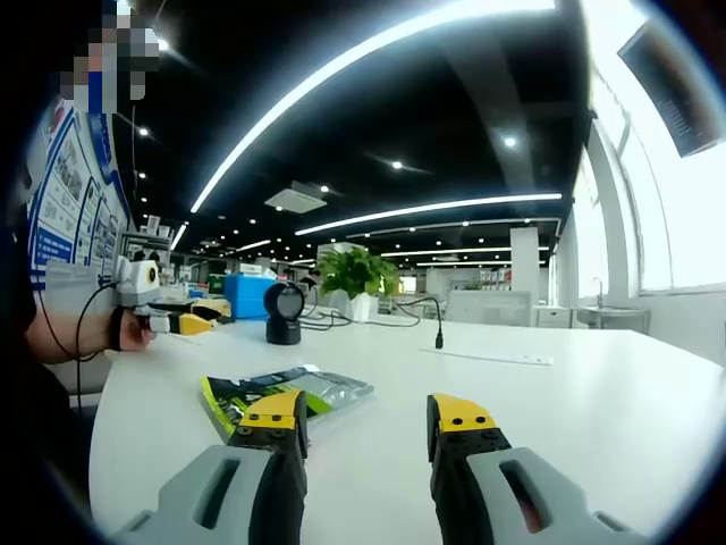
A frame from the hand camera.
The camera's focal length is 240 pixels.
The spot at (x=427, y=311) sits 4.23 m from the camera.
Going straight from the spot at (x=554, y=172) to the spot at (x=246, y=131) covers 4.20 m.
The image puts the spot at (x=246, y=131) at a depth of 2.12 m.
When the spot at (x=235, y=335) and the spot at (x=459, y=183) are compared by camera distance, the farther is the spot at (x=459, y=183).
